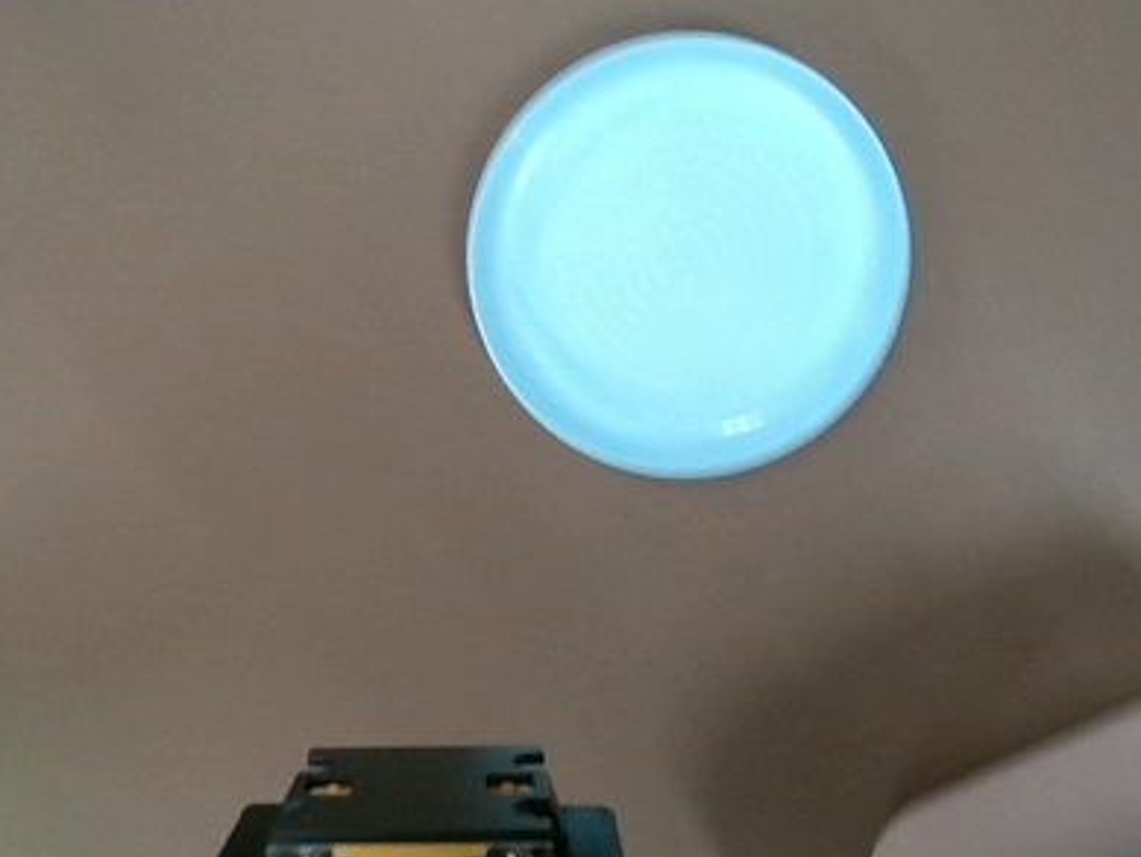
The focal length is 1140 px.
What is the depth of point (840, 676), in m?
0.547
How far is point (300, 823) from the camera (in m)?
0.140
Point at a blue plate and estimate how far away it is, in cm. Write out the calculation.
Pixel: (693, 230)
Edge pixels: (689, 33), (689, 476)
Span in pixels = 476 - 33 = 443 px
Real span ≈ 18.8 cm
Depth = focal length · real span / span in pixels = 1140 · 18.8 / 443 = 48.4 cm
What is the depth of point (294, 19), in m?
0.497
